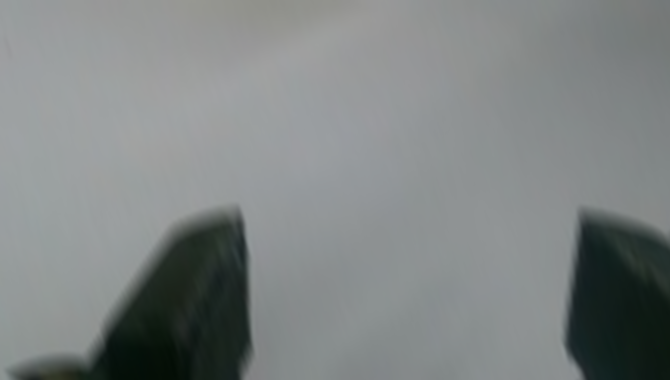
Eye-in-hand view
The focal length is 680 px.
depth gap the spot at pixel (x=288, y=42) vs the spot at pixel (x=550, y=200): 39 millimeters.
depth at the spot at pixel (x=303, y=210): 209 millimeters.
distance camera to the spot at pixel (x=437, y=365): 179 millimeters.
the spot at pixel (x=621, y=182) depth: 230 millimeters.
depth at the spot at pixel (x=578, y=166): 233 millimeters.
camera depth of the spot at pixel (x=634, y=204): 224 millimeters.
